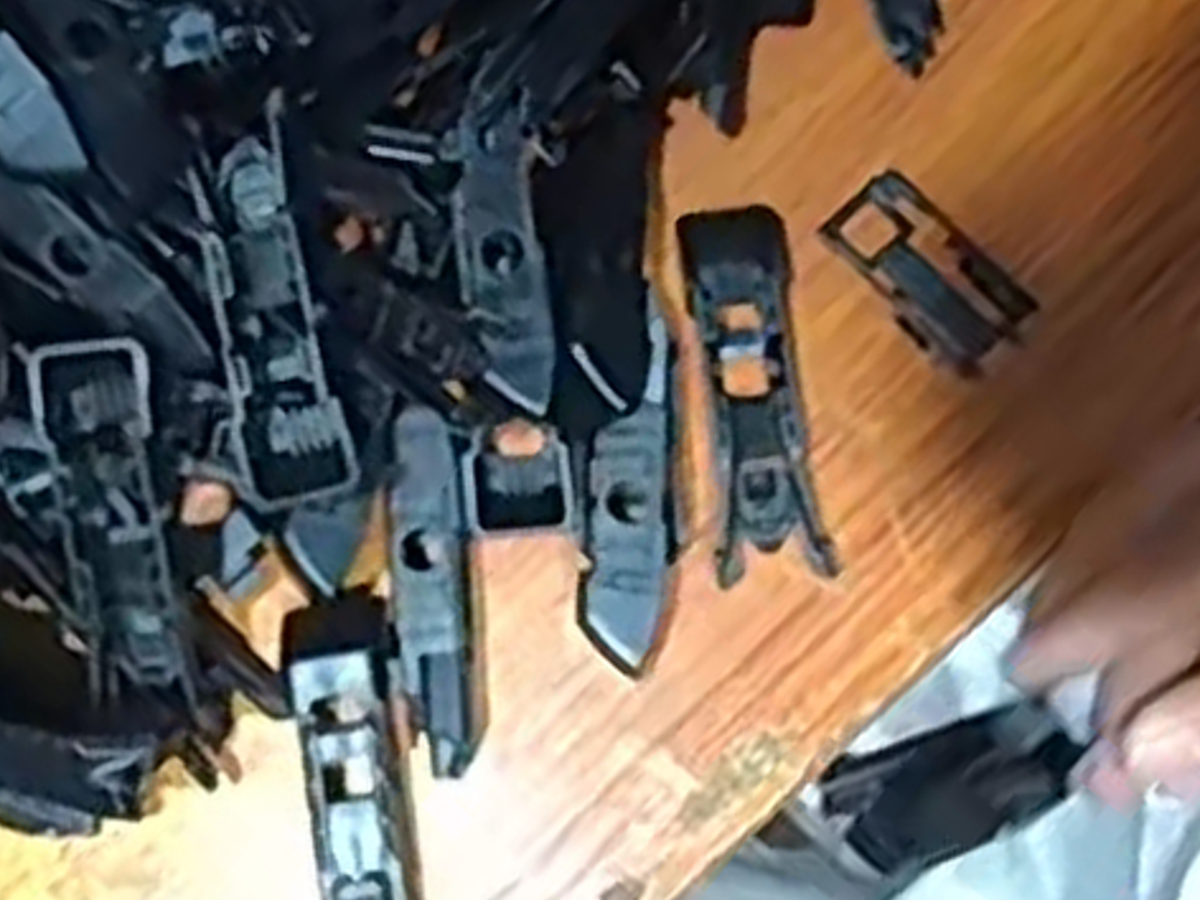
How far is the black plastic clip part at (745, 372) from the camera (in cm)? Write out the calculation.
Edge pixels: (733, 207), (774, 552)
Real span ≈ 6.4 cm
Span in the image = √((774 − 733)² + (552 − 207)²) = 347 px
Focal length ≈ 1800 px
Depth = focal length × real span / span in the image = 1800 × 6.4 / 347 = 33.2 cm
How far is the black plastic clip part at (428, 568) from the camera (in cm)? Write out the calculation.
Edge pixels: (423, 406), (442, 778)
Real span ≈ 6.6 cm
Span in the image = √((442 − 423)² + (778 − 406)²) = 372 px
Depth = focal length × real span / span in the image = 1800 × 6.6 / 372 = 31.9 cm
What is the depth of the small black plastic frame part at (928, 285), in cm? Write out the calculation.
Edge pixels: (857, 190), (1015, 342)
Real span ≈ 4.1 cm
Span in the image = √((1015 − 857)² + (342 − 190)²) = 219 px
Depth = focal length × real span / span in the image = 1800 × 4.1 / 219 = 33.7 cm
